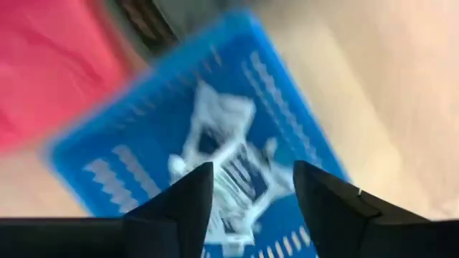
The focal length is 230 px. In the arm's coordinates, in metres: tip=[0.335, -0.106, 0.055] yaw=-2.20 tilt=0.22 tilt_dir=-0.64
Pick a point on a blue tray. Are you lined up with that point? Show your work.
Blue tray: pixel (115, 151)
Where the gripper would land: (246, 148)
Gap right in the image ≈ -0.080 m
Gap up in the image ≈ 0.001 m
Image right, in the arm's axes = (cos(yaw), sin(yaw)) = (cos(-2.20), sin(-2.20)) = (-0.589, -0.808)
Image up, in the arm's axes = (-sin(yaw), cos(yaw)) = (0.808, -0.589)
Move = gap right * image right + gap up * image up = -0.080 * (-0.589, -0.808) + 0.001 * (0.808, -0.589) = (0.048, 0.064) m
New position = tip + move = (0.335, -0.106) + (0.048, 0.064) = (0.383, -0.042) m
Distance to move = sqrt(0.048^2 + 0.064^2) = 0.080 m
Lined up (within 0.02 m)? 0.080 >= 0.02, so no
